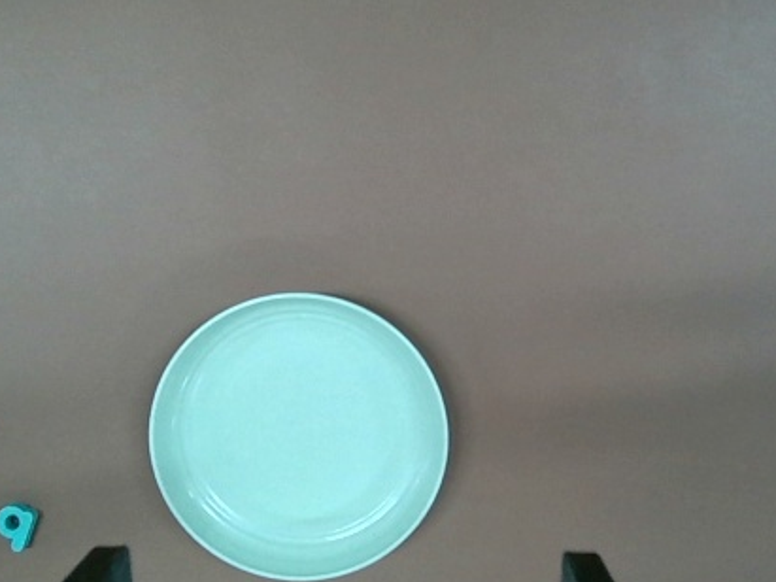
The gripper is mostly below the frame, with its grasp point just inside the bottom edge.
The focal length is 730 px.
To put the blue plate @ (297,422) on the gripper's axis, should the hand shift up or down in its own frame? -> down
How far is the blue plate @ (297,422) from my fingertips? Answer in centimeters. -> 34.6
